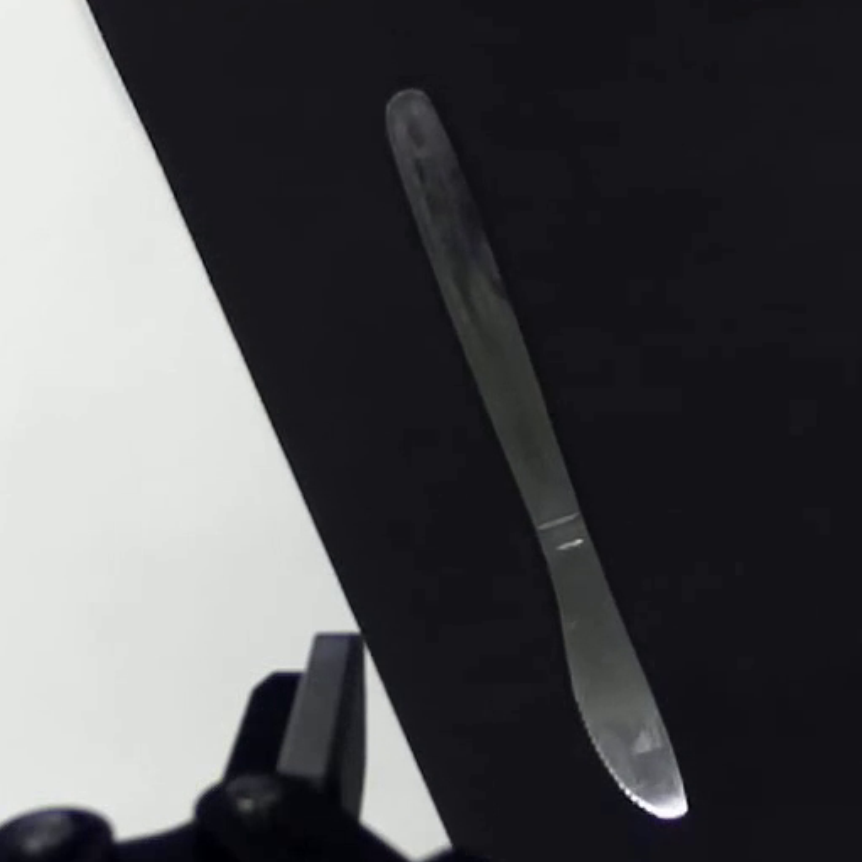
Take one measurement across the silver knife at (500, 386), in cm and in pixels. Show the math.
True size ≈ 20.8 cm
Opposite edges: (395, 95), (656, 815)
Size in the image = √((656 - 395)² + (815 - 95)²) = 766 px
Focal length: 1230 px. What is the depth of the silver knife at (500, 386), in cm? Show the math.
Depth = focal length × true size / size in the image = 1230 × 20.8 / 766 = 33.4 cm
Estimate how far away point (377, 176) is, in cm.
29.0
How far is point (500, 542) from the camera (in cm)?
32.5
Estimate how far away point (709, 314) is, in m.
0.299
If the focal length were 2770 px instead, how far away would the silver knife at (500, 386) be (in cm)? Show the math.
Depth = focal length × true size / size in the image = 2770 × 20.8 / 766 = 75.2 cm
